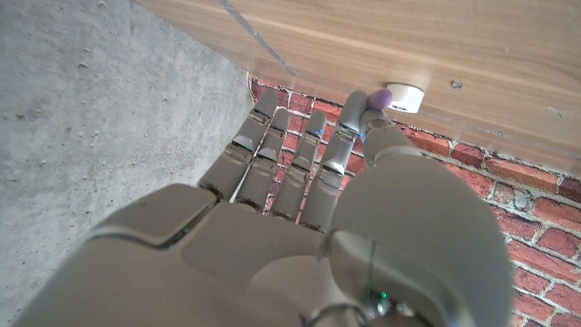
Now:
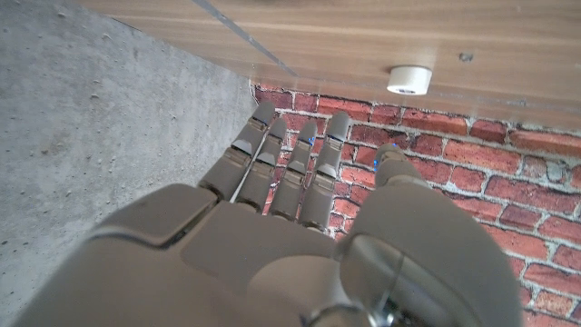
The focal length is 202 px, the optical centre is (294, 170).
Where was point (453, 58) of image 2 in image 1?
[445, 84]
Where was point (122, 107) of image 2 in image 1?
[111, 81]
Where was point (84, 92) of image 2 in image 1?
[72, 59]
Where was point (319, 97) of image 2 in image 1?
[314, 100]
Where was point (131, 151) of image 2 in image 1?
[116, 127]
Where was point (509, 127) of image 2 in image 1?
[486, 154]
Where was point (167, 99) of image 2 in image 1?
[160, 79]
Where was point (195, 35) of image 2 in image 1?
[198, 20]
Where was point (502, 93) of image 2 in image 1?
[484, 122]
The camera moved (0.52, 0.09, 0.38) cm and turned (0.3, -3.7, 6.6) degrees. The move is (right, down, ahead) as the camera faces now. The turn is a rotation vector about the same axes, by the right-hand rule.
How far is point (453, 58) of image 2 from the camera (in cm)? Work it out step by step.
Match in image 1: (445, 84)
Lens distortion: small, but non-square pixels can throw off triangulation
Depth by eye: about 22.5 cm
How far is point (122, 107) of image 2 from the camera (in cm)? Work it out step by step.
Match in image 1: (111, 81)
Lens distortion: small, but non-square pixels can throw off triangulation
Depth by eye: about 35.6 cm
